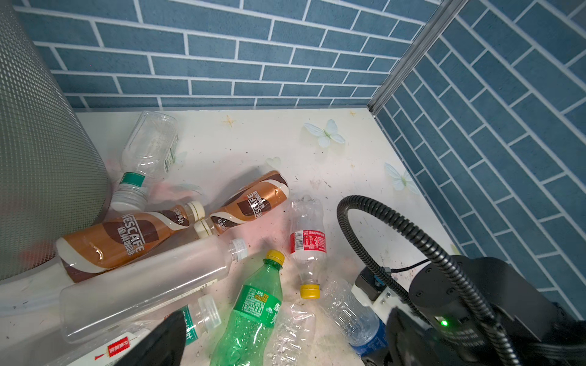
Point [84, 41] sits 31.9 centimeters from the camera.
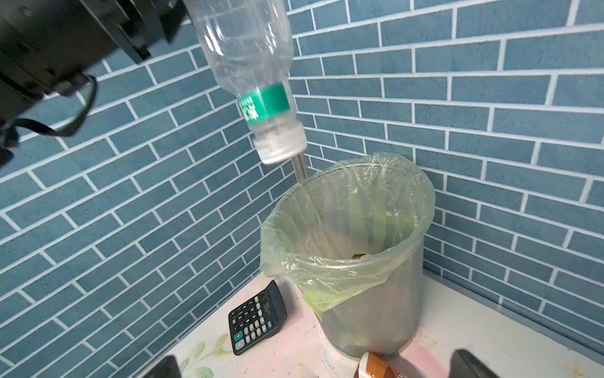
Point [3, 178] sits 46.5 centimeters from the camera.
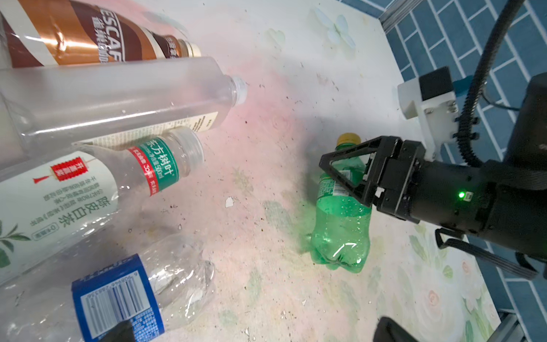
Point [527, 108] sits 18.1 centimeters from the camera.
